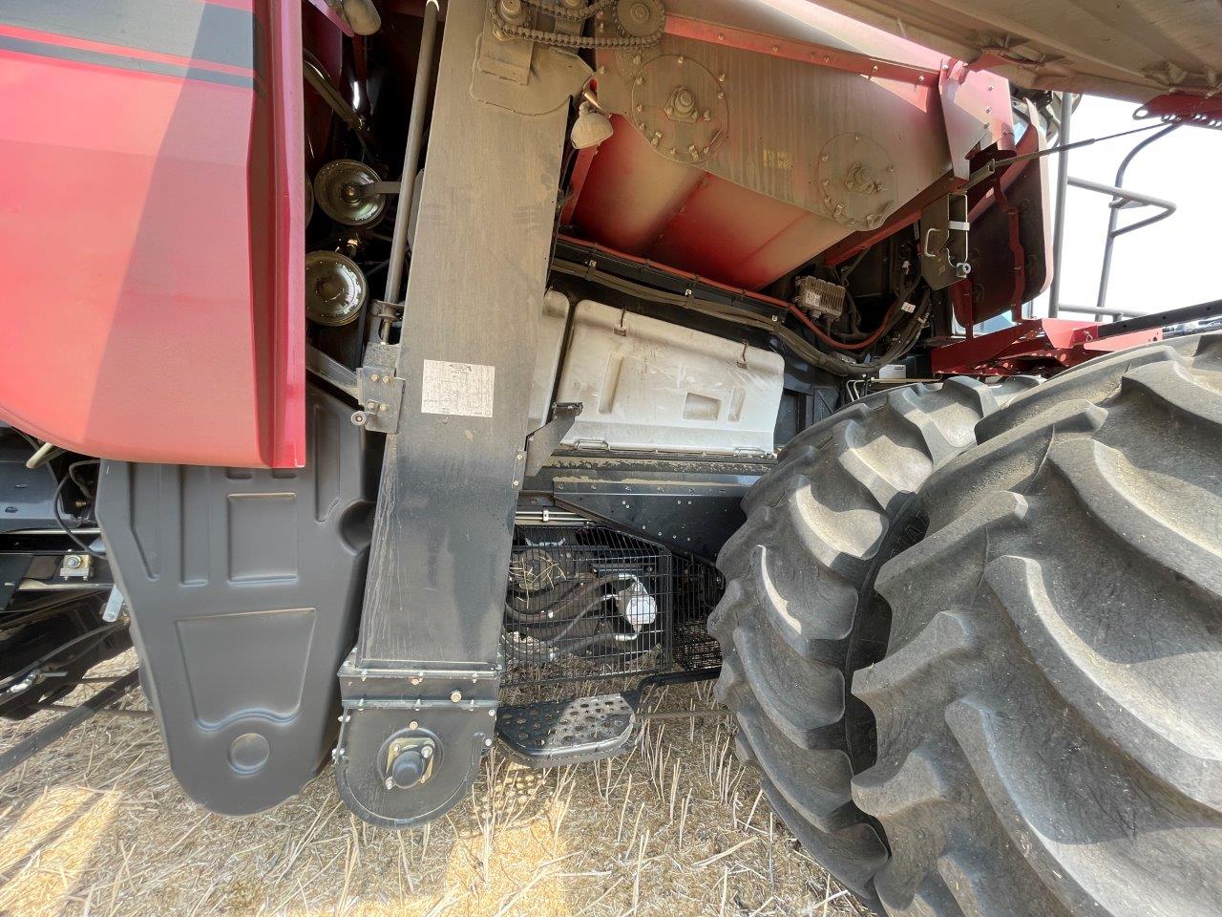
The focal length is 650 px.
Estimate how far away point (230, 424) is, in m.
2.171
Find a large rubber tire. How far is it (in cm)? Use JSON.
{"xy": [826, 603], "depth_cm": 229.8}
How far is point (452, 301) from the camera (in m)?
2.290
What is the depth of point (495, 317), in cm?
232.6
